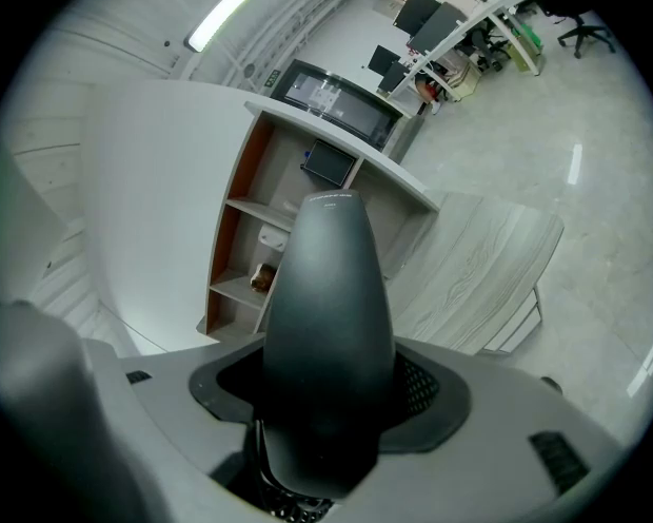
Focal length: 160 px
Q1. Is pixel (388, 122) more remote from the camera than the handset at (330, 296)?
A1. Yes.

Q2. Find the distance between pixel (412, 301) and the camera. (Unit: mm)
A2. The depth is 383 millimetres.

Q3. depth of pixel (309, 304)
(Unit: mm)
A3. Roughly 77 millimetres from the viewpoint.

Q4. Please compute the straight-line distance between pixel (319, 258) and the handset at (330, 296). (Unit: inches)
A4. Straight line: 0.9 inches.

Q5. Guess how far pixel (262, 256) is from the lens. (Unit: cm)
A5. 58.3 centimetres.

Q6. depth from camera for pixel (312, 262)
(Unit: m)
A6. Approximately 0.090 metres.

